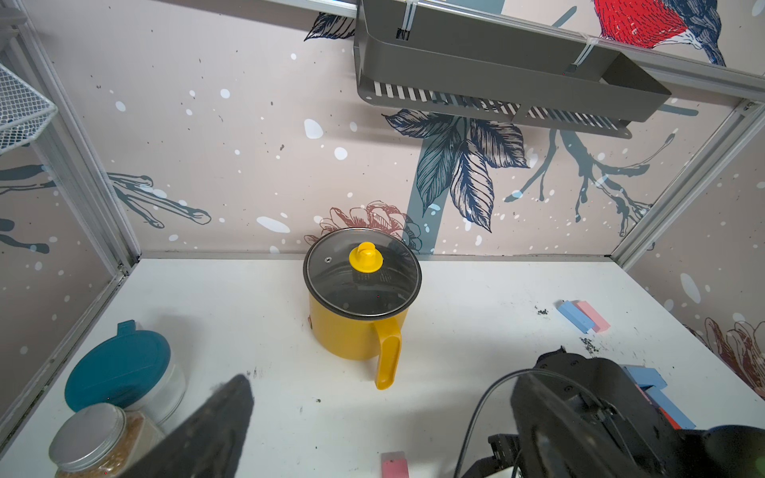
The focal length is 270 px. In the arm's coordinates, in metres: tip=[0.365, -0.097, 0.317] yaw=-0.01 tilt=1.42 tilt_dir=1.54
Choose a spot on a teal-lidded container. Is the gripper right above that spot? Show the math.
Teal-lidded container: pixel (120, 369)
Where the gripper would land: below the image
Gap right in the image ≈ -0.242 m
Gap up in the image ≈ 0.104 m
Image right, in the arm's axes = (cos(yaw), sin(yaw)) = (cos(-0.01), sin(-0.01)) = (1.000, -0.010)
Image up, in the arm's axes = (-sin(yaw), cos(yaw)) = (0.010, 1.000)
Move = gap right * image right + gap up * image up = -0.242 * (1.000, -0.010) + 0.104 * (0.010, 1.000) = (-0.241, 0.106) m
Target = tip + move = (0.365, -0.097) + (-0.241, 0.106) = (0.124, 0.009) m
Distance to move = sqrt((-0.241)^2 + 0.106^2) = 0.263 m
Lined up (within 0.02 m)? 0.263 >= 0.02, so no
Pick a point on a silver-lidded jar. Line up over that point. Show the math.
Silver-lidded jar: pixel (91, 438)
Where the gripper would land: below the image
Gap right in the image ≈ -0.204 m
Gap up in the image ≈ 0.036 m
Image right, in the arm's axes = (cos(yaw), sin(yaw)) = (cos(-0.01), sin(-0.01)) = (1.000, -0.010)
Image up, in the arm's axes = (-sin(yaw), cos(yaw)) = (0.010, 1.000)
Move = gap right * image right + gap up * image up = -0.204 * (1.000, -0.010) + 0.036 * (0.010, 1.000) = (-0.204, 0.038) m
Target = tip + move = (0.365, -0.097) + (-0.204, 0.038) = (0.161, -0.059) m
Distance to move = sqrt((-0.204)^2 + 0.038^2) = 0.208 m
Lined up to begin with (within 0.02 m)? 0.208 >= 0.02, so no
